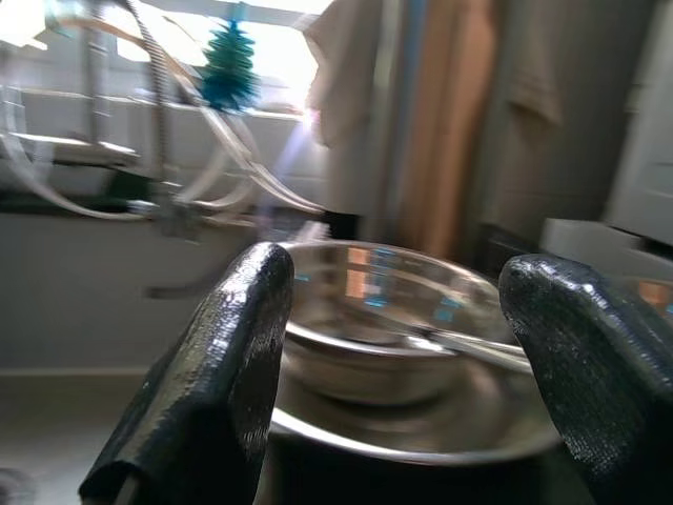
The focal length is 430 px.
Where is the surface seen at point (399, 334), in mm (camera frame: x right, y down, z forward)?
(35, 50, 234)

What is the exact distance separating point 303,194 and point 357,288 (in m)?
0.319

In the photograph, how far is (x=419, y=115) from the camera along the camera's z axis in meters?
0.354

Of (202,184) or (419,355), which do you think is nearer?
(419,355)

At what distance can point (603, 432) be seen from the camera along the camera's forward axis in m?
0.066

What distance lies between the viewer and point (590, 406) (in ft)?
0.226

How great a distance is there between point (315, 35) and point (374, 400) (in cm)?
39.3

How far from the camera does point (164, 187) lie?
0.414m

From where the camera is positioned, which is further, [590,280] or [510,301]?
[510,301]

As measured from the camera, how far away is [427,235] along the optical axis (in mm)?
379

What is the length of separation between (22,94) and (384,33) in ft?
1.460

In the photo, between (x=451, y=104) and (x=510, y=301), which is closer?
(x=510, y=301)

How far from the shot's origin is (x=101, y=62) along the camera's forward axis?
0.499m

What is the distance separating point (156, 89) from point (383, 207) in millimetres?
245

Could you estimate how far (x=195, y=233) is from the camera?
438 mm

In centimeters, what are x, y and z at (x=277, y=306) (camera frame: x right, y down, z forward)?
(-1.2, 1.3, 8.3)

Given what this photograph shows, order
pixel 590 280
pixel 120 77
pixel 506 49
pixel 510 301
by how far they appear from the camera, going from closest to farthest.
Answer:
pixel 590 280
pixel 510 301
pixel 506 49
pixel 120 77

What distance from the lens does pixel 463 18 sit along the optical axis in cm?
33.1

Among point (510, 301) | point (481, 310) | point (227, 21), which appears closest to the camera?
point (510, 301)

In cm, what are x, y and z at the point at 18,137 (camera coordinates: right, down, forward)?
(-37.5, -12.5, 49.4)

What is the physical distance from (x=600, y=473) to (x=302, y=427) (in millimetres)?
117

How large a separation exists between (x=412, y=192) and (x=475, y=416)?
0.224 m

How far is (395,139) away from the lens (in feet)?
1.199
